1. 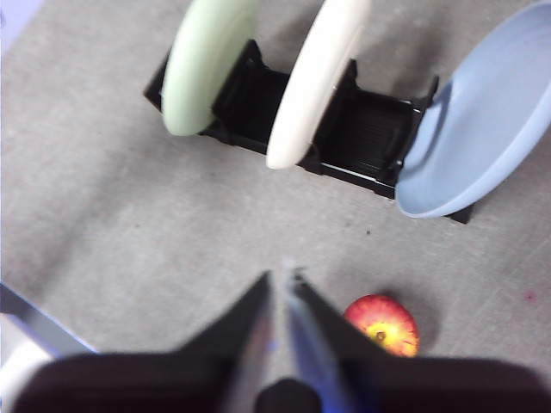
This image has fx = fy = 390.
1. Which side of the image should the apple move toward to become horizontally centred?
left
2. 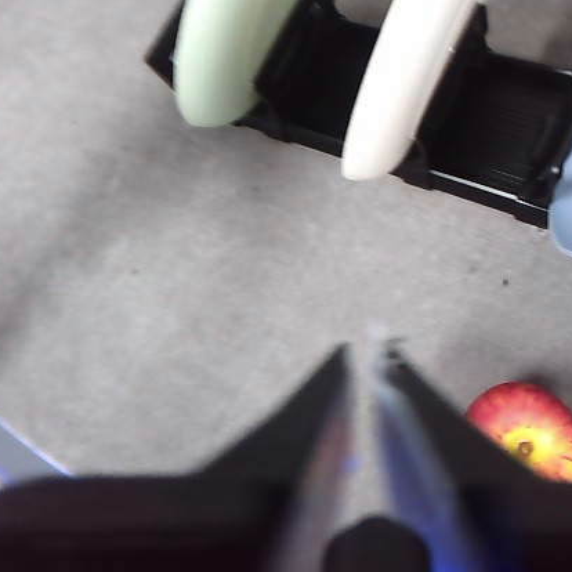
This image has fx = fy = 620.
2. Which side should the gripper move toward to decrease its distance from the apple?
right
